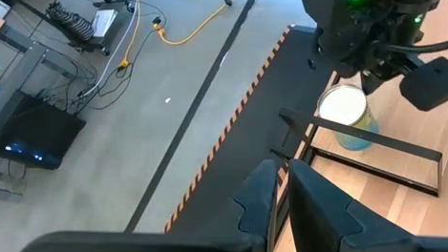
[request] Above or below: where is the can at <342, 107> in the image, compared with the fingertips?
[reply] above
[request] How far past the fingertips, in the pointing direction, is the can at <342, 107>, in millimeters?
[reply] 312mm
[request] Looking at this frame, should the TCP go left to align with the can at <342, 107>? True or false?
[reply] false
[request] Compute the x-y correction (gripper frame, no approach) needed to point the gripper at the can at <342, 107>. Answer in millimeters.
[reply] right: 115mm / down: 76mm
